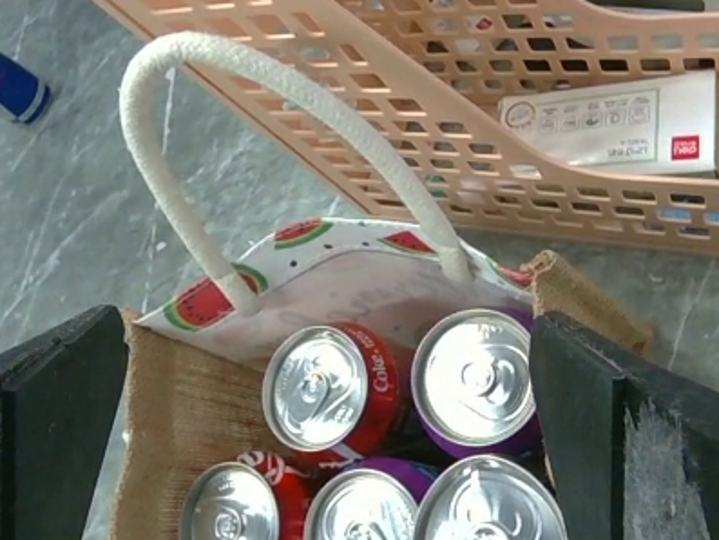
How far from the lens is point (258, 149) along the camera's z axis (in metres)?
0.53

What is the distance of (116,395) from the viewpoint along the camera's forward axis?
0.457ft

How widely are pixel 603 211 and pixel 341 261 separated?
0.432 feet

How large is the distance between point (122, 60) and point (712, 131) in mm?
506

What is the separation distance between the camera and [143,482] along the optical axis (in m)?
0.31

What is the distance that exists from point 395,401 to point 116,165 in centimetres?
39.5

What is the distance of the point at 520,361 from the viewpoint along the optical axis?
0.907 ft

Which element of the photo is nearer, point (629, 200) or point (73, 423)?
point (73, 423)

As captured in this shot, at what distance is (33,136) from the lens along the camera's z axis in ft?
2.19

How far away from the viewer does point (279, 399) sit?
1.047 feet

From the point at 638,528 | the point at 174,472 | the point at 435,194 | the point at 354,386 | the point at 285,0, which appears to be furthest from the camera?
the point at 435,194

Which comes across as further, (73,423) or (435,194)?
(435,194)

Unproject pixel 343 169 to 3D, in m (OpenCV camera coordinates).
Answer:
(-0.009, -0.056, 0.393)

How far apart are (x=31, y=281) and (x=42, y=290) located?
19 millimetres

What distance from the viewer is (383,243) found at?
303 mm

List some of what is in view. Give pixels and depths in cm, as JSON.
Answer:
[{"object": "canvas bag", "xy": [182, 405], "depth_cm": 34.2}]

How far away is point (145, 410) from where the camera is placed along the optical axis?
1.044 ft

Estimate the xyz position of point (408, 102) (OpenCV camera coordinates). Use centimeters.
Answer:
(2.1, -7.1, 30.0)
